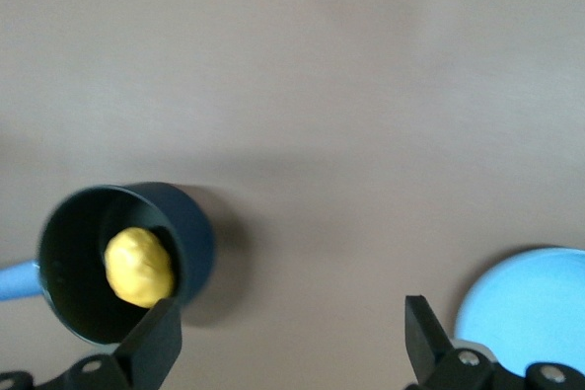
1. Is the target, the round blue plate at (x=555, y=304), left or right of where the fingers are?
The round blue plate at (x=555, y=304) lies to the gripper's right.
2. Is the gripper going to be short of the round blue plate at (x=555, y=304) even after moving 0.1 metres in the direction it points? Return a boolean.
true
